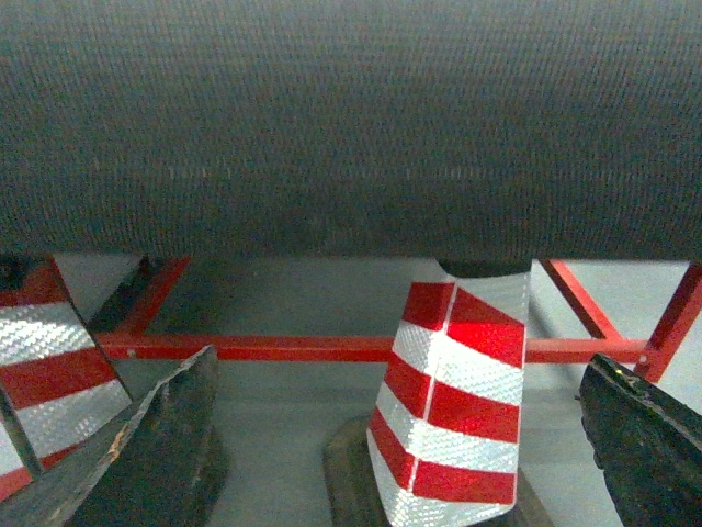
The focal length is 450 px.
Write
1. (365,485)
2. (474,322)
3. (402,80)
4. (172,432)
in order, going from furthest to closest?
(365,485), (474,322), (402,80), (172,432)

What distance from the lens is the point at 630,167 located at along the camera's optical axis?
0.364 feet

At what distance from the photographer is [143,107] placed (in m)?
0.105

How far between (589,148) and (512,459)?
0.623 metres

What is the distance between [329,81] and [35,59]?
0.219 feet

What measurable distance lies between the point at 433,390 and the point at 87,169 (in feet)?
1.655

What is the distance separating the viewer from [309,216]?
11.9 centimetres

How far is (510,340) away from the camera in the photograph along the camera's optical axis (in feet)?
1.797

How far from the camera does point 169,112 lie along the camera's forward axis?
0.105 metres

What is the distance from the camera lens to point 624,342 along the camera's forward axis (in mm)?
1018

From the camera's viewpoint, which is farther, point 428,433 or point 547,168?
point 428,433

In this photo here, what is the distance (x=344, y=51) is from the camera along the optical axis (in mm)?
100

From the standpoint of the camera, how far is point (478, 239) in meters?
0.122

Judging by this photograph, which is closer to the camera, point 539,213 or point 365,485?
point 539,213

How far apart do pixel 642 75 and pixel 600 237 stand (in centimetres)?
4.0

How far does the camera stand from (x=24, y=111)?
0.343 ft

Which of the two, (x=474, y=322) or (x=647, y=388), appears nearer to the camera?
(x=647, y=388)

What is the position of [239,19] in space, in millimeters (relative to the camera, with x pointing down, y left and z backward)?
(-58, 28, -100)

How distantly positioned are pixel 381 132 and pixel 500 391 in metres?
0.537

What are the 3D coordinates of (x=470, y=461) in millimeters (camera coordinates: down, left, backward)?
(262, -152, -615)

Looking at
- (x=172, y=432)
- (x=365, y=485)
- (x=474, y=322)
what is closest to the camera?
(x=172, y=432)

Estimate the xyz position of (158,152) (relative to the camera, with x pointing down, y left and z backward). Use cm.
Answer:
(-3.0, 5.0, -10.9)
